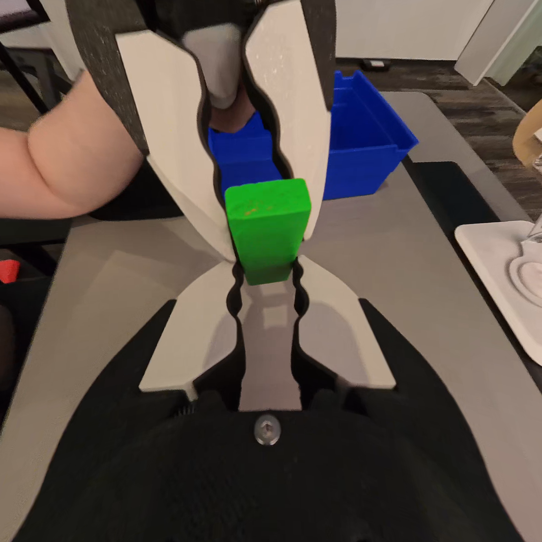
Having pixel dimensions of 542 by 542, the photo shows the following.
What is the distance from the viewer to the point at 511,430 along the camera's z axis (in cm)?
24.9

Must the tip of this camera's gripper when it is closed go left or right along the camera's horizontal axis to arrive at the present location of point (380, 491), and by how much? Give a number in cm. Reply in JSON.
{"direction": "right", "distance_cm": 2.1}

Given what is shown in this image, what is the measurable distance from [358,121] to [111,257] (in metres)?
0.470

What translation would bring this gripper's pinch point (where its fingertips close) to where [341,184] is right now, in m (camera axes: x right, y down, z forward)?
(0.112, -0.130, 0.213)

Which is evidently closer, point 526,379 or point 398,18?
point 526,379

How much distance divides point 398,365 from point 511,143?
2868 millimetres

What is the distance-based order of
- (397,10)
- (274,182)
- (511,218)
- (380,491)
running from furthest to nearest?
(397,10) > (511,218) > (274,182) > (380,491)

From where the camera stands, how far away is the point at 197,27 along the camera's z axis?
0.096m

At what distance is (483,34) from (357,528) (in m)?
3.804

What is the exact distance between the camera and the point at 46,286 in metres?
0.433

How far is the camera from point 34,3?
0.513 metres

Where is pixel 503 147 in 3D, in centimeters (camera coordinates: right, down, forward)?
(187.6, -99.6, 183.8)

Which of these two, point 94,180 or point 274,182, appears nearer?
point 274,182

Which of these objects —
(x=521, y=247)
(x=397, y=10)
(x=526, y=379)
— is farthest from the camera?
(x=397, y=10)

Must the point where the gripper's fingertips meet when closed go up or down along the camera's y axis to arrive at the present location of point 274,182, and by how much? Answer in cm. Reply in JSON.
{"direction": "up", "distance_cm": 2.4}

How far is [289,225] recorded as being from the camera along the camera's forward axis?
85mm

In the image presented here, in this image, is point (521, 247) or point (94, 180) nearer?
point (94, 180)

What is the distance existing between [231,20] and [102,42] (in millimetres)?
52

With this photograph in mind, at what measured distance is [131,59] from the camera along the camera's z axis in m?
0.084

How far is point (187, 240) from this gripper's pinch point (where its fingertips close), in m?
0.230

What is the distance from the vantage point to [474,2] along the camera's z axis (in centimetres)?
209.8

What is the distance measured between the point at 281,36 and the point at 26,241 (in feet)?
1.880

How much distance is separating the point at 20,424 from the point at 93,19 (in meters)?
0.332

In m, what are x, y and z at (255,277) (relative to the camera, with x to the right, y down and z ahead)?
(-0.010, 0.004, 0.138)

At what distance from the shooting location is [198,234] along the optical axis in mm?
342

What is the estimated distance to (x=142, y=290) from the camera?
295 mm

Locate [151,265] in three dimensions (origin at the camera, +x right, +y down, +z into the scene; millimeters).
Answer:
(-164, -7, 312)
